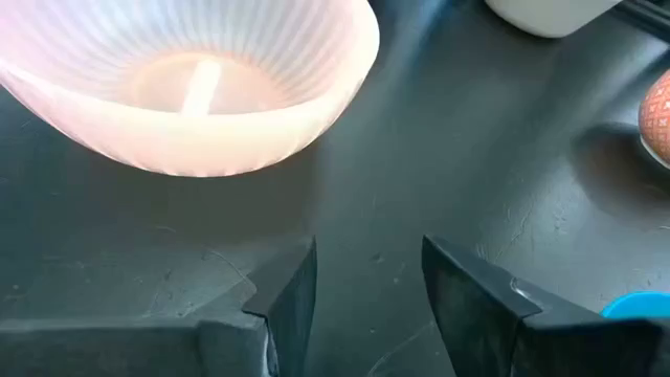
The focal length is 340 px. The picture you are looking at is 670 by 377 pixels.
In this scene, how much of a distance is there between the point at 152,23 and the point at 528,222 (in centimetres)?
27.2

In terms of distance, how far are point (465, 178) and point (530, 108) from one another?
141 millimetres

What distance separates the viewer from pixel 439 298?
9.1 centimetres

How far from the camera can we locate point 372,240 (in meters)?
0.184

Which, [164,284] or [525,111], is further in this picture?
[525,111]

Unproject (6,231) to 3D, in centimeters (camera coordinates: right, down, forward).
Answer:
(-13.4, 1.6, 13.6)

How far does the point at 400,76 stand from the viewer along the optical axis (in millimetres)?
283

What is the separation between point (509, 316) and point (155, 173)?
0.167 meters

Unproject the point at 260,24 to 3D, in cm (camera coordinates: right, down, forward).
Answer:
(-5.0, -10.8, 21.8)

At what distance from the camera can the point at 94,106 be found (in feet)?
0.356

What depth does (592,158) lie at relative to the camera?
0.297m

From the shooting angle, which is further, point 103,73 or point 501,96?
point 501,96

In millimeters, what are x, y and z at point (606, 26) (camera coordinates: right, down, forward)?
(415, -255, 518)

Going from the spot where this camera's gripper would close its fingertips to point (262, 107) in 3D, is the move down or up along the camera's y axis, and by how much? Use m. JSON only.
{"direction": "up", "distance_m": 0.071}

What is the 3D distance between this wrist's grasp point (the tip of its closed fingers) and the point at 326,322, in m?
0.061

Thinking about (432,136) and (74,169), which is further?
(432,136)

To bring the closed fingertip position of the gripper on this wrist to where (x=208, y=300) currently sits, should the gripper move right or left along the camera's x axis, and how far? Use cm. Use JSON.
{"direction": "left", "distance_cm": 6.5}

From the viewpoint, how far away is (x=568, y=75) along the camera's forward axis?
1.253 ft

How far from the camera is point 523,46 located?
0.394 m

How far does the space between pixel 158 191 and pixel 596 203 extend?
0.305 metres

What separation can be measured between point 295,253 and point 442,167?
170mm

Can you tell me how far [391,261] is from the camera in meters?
0.180

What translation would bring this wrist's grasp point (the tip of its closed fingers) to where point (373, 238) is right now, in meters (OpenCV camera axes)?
(0.009, 0.006, 0.075)

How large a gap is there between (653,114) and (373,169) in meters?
0.274

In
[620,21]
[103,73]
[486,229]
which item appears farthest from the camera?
[620,21]

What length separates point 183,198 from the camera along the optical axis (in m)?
0.166

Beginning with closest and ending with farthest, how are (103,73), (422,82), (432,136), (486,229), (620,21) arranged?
(103,73), (486,229), (432,136), (422,82), (620,21)
